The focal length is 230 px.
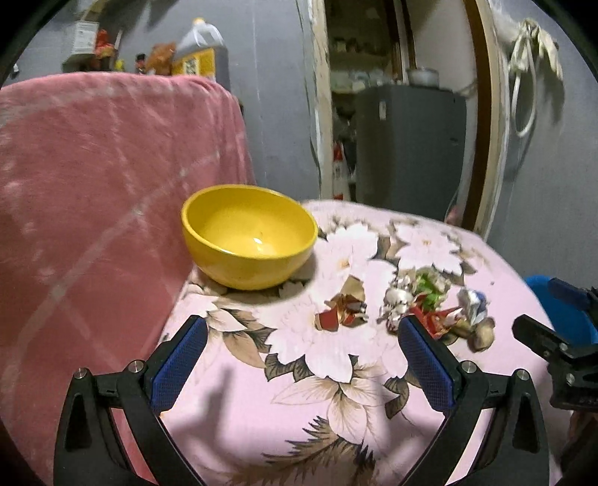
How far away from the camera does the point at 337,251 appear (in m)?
0.278

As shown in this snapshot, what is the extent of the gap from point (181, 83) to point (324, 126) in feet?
1.524

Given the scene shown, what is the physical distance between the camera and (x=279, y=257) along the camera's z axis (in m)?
0.182

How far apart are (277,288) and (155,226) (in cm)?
13.6

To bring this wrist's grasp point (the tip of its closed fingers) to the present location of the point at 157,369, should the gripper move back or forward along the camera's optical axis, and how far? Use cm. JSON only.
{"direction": "back", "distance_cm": 6.8}

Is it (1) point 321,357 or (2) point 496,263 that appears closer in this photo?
(1) point 321,357

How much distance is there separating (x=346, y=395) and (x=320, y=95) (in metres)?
0.669

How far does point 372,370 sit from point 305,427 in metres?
0.068

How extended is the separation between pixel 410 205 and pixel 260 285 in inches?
44.57

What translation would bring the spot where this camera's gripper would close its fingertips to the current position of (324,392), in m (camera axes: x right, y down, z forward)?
(0.018, 0.064, 0.009)

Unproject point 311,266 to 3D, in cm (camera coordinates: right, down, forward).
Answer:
(1.3, 1.7, 26.2)

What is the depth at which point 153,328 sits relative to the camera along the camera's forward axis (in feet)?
0.559

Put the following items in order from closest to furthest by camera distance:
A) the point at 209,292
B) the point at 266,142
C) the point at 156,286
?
the point at 156,286, the point at 209,292, the point at 266,142

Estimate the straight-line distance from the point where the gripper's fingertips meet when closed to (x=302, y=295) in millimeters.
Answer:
95

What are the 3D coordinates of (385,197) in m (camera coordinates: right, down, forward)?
(0.438, -0.279, 1.101)

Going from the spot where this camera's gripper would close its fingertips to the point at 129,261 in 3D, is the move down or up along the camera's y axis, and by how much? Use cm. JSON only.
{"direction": "up", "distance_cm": 2.7}

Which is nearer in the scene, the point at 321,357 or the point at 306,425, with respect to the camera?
the point at 306,425

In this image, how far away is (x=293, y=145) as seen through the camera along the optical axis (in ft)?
1.996

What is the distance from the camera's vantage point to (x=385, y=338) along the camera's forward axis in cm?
18.4

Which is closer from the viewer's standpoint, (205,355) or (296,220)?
(205,355)

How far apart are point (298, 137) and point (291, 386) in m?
0.619

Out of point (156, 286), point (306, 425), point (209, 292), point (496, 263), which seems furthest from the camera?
point (496, 263)

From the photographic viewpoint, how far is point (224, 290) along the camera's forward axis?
0.214 metres

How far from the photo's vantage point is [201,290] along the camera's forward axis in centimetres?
20.8

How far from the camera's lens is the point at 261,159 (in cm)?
62.1

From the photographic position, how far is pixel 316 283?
0.791 feet

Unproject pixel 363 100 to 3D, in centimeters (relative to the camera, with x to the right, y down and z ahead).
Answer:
(36.7, -88.5, 109.4)
